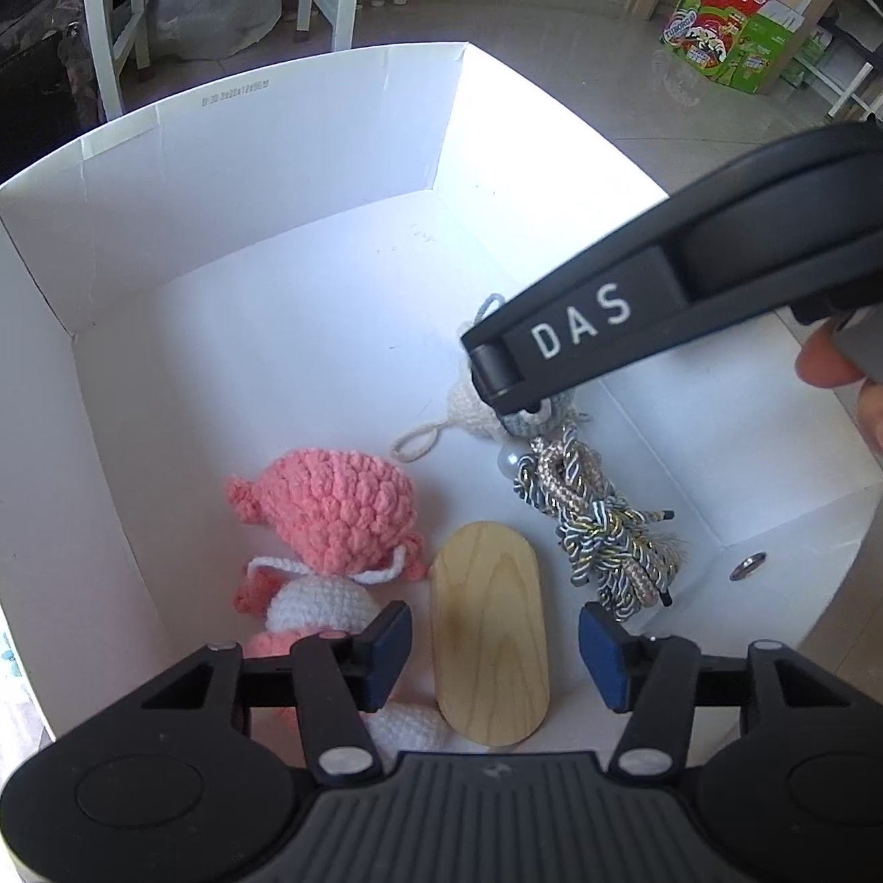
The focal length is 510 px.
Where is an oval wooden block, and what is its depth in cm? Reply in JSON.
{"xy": [490, 663], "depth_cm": 19.0}
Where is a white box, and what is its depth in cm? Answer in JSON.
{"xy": [249, 271], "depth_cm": 24.6}
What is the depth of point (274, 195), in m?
0.231
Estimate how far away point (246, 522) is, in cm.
19.4
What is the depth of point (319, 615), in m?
0.159
